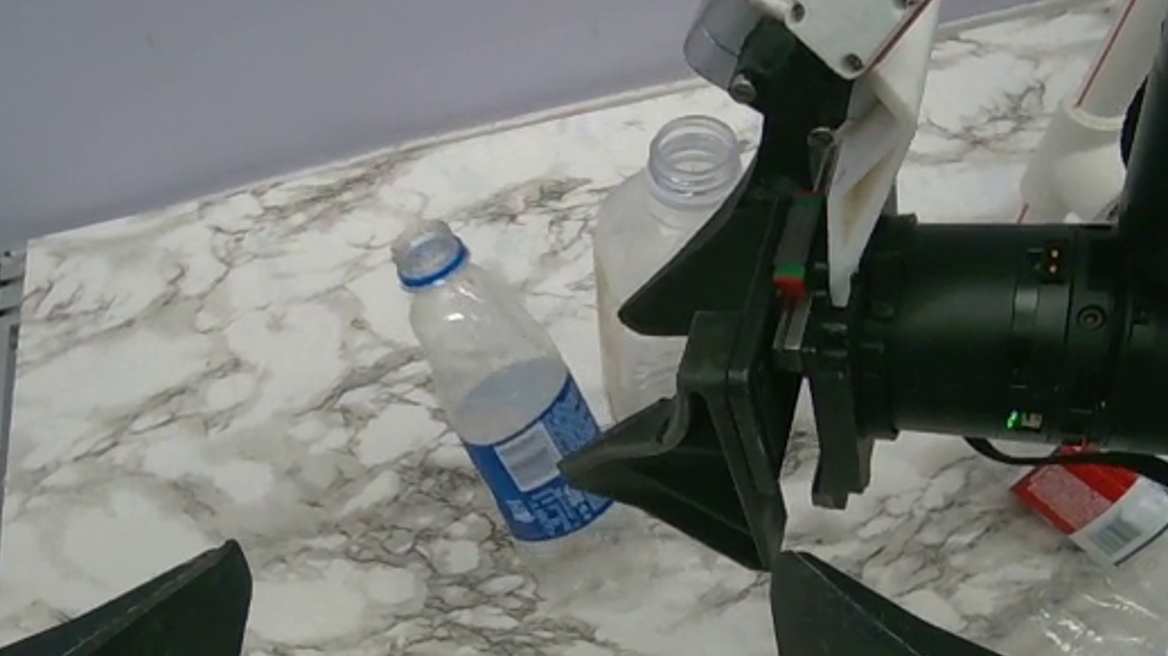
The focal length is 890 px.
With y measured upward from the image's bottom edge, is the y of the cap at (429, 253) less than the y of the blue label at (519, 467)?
No.
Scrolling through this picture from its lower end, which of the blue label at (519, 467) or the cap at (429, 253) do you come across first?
The blue label.
